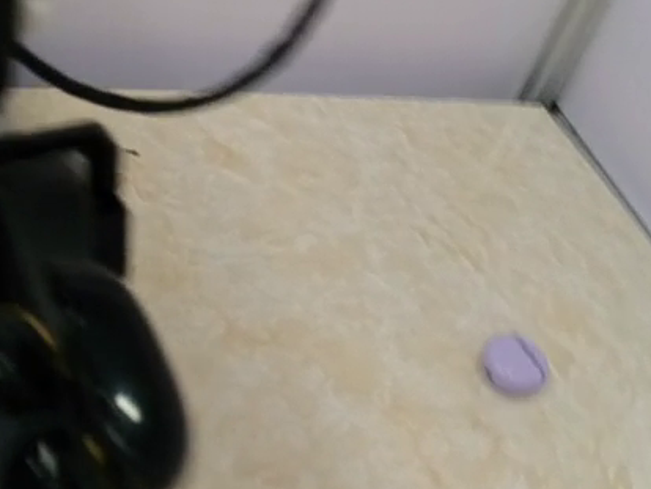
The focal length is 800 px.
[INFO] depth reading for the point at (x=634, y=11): 812 mm
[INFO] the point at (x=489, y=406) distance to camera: 551 mm
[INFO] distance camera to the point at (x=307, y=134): 723 mm
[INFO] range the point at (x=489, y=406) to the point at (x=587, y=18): 514 mm
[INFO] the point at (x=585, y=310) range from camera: 654 mm
